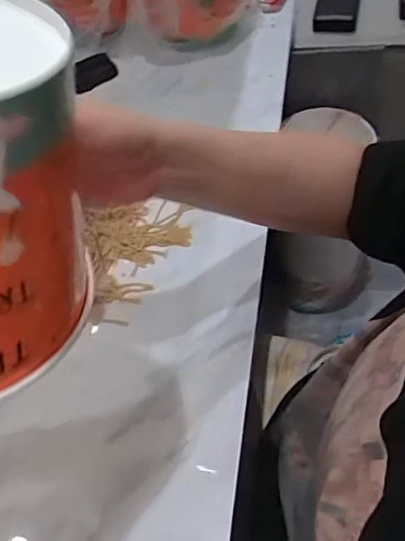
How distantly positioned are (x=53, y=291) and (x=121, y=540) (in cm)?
27.4

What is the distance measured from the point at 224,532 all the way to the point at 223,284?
0.709ft

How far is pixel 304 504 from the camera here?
532 mm

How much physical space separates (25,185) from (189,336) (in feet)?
1.110

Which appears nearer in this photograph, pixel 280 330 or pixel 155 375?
pixel 155 375

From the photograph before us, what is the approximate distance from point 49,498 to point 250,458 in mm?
273

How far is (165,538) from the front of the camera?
0.429 meters

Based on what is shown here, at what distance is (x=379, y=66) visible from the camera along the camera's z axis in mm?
871

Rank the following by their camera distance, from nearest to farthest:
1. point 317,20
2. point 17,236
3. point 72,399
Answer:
1. point 17,236
2. point 72,399
3. point 317,20

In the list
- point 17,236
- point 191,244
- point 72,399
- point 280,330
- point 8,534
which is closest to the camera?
point 17,236

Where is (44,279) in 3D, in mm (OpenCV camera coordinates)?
(-66, 4, 225)

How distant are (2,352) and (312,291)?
97.0 cm

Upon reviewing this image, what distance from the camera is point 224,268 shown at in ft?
1.827

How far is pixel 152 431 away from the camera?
472 millimetres

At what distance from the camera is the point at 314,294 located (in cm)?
115.5

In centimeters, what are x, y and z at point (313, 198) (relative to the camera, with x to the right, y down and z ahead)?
(9.3, -6.0, 45.4)

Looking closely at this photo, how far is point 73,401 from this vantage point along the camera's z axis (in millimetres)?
487

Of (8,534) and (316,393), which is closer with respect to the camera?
(8,534)

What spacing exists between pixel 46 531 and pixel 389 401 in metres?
0.277

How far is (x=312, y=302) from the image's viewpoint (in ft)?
3.850

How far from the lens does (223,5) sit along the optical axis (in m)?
0.717

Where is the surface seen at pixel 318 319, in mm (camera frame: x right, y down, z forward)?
(252, 103, 1203)
